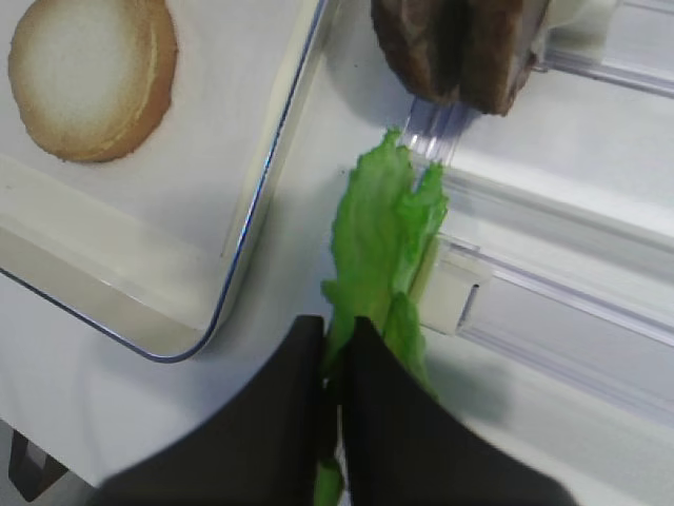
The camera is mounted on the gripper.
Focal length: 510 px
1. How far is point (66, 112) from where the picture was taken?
Around 10.0 in.
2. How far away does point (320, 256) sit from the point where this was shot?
Around 9.0 in.
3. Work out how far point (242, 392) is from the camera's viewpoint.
Around 3.3 in.
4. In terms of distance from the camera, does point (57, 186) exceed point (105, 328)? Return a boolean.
True
